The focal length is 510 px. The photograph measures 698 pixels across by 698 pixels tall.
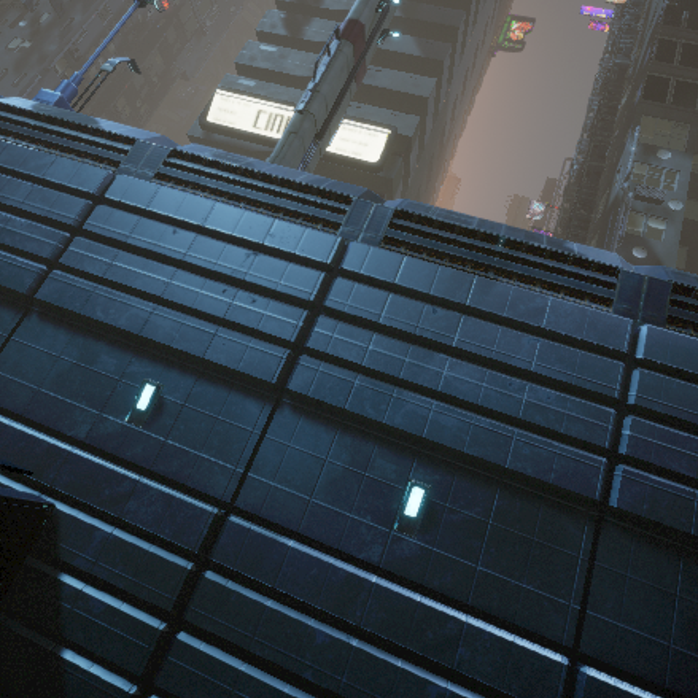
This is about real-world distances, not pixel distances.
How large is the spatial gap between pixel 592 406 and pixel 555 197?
1698 inches

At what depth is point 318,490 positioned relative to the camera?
361 inches

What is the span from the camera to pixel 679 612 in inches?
320

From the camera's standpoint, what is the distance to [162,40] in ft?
147

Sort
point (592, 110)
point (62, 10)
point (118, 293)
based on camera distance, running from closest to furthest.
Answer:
point (118, 293)
point (592, 110)
point (62, 10)

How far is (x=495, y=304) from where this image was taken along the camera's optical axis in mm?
10068

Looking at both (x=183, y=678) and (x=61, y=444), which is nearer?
(x=183, y=678)

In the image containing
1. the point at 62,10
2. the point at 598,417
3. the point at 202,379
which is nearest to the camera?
the point at 598,417

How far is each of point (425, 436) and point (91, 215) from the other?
29.4ft

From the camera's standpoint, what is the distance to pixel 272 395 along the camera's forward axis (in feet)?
32.5

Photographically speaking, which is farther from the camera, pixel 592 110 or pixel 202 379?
pixel 592 110

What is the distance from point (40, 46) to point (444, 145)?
30335 millimetres

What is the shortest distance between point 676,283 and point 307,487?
8487 mm

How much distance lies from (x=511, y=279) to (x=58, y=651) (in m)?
10.7

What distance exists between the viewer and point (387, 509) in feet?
29.4

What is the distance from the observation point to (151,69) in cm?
4431

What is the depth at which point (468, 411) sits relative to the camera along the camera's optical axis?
940 centimetres

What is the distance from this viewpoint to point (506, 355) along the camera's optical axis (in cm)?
966

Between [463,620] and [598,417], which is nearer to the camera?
[463,620]

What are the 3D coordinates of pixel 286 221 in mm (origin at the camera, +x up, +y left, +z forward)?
(2840, 1381, 11207)

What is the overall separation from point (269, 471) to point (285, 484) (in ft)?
1.25

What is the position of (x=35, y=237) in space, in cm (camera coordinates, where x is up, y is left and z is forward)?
(254, 712, 1145)

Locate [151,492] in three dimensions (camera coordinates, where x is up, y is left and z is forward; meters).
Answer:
(-2.54, 3.52, 9.14)
